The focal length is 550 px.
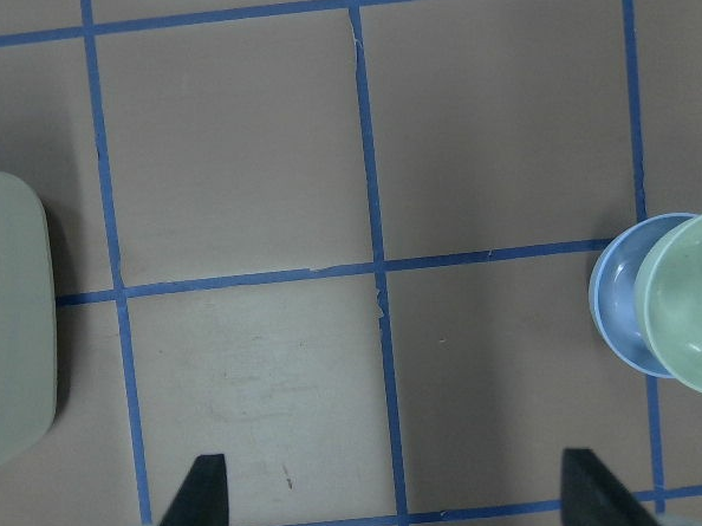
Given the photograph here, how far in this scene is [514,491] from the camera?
510 mm

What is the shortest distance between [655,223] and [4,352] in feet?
1.713

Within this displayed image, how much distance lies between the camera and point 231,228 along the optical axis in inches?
19.61

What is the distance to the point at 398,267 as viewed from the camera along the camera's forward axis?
49.9 cm

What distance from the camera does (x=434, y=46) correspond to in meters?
0.489

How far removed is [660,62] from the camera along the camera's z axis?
0.489m

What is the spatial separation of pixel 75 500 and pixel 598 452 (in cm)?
49.2

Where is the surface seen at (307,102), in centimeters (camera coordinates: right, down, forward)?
(-3.9, -14.4, 49.2)

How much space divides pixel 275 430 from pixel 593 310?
298 mm

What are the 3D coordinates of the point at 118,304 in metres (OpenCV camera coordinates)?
(-0.213, 0.038, 0.502)

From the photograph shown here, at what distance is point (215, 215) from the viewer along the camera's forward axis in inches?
19.59

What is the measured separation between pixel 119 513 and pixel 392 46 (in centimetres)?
49.9

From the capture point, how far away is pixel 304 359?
0.504 meters

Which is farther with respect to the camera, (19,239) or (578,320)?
(578,320)

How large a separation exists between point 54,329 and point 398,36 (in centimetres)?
40.1

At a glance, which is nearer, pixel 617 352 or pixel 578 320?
pixel 617 352

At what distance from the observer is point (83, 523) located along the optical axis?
1.684ft

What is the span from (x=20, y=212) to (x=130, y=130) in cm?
11.6

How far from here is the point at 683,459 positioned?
1.666 ft

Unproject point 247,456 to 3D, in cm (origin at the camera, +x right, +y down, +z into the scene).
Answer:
(-9.6, 18.1, 50.9)

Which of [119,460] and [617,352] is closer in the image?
[617,352]
